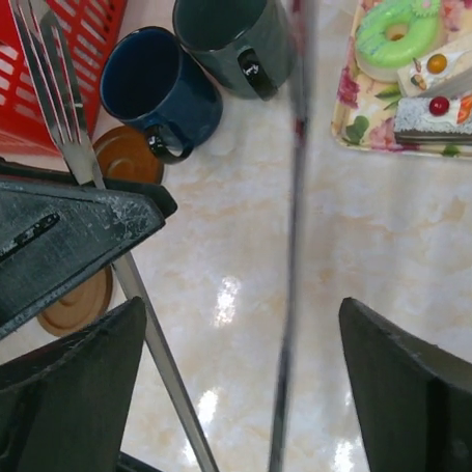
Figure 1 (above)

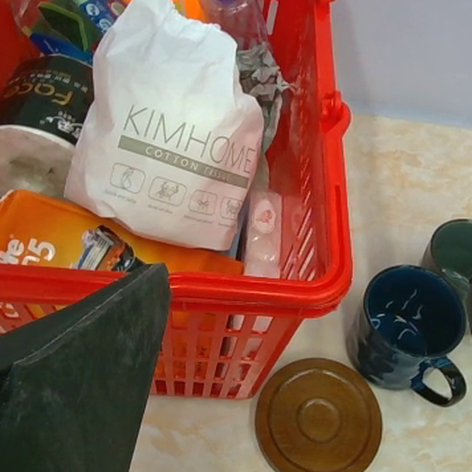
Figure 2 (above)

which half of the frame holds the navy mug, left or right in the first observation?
left

